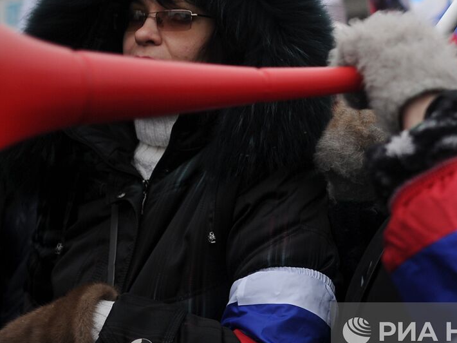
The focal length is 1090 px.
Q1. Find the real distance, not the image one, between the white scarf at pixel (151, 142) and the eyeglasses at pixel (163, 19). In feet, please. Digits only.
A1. 0.6

